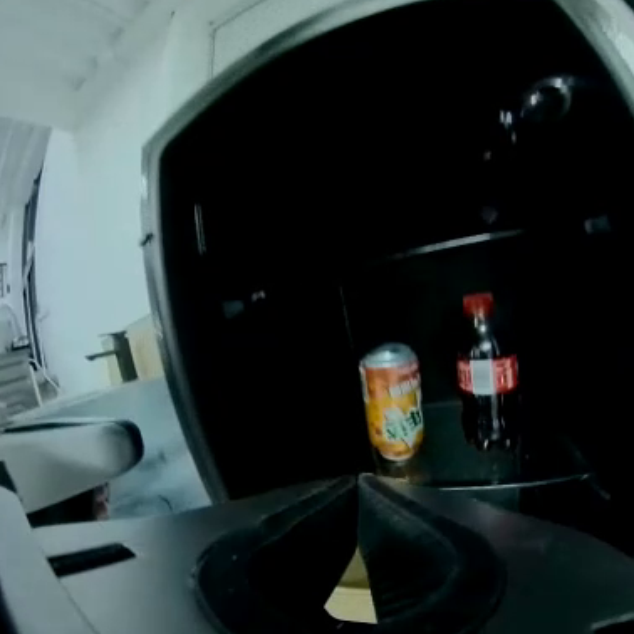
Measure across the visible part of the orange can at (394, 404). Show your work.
Real size ~ 6.3 cm
Edges: (364, 409), (422, 401)
Size in pixels = sqrt((422 - 364)**2 + (409 - 401)**2) = 59 px
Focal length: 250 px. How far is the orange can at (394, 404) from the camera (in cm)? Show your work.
Distance from the camera = focal length * real size / size in pixels = 250 * 6.3 / 59 = 26.7 cm
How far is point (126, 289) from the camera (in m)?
0.79
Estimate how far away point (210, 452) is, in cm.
19.3
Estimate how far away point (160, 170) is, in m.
0.16
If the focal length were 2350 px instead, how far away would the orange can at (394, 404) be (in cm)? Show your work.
Distance from the camera = focal length * real size / size in pixels = 2350 * 6.3 / 59 = 250.9 cm
